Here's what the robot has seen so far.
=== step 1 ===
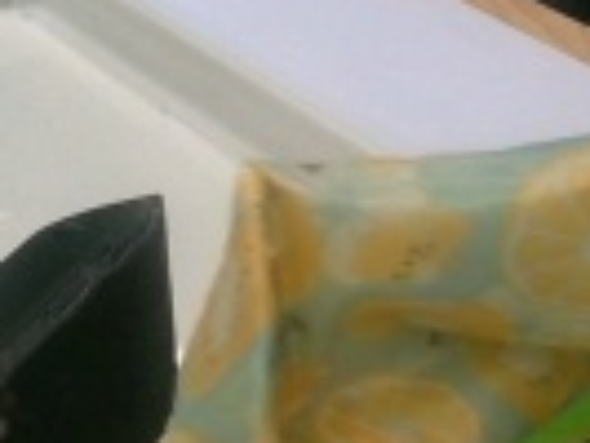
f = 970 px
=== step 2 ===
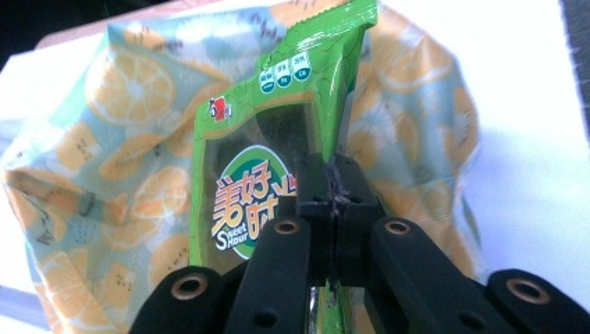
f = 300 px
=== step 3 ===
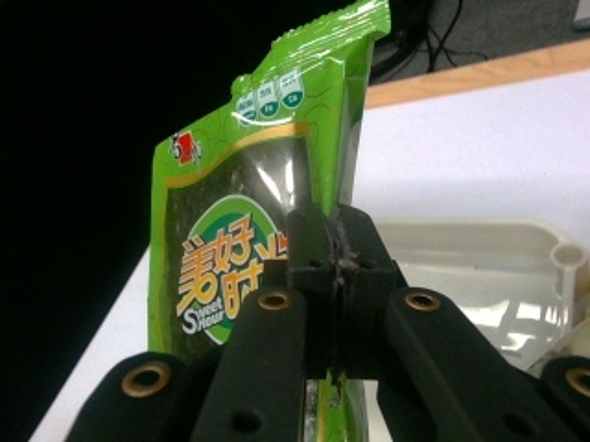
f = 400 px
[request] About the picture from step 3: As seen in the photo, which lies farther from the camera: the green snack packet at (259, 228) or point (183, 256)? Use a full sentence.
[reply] Between the green snack packet at (259, 228) and point (183, 256), the greater distance from the camera belongs to point (183, 256).
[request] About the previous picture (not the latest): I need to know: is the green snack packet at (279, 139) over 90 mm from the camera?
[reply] Yes.
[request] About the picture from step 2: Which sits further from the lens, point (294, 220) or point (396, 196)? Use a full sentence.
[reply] Of the pair point (396, 196) and point (294, 220), the one farther out is point (396, 196).
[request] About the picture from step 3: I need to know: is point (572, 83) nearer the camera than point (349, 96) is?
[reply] No.
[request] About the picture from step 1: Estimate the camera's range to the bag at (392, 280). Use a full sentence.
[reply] From where the picture was taken, the bag at (392, 280) is about 235 mm away.
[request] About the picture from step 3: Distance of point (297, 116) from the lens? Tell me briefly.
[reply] The image puts point (297, 116) at a depth of 117 mm.
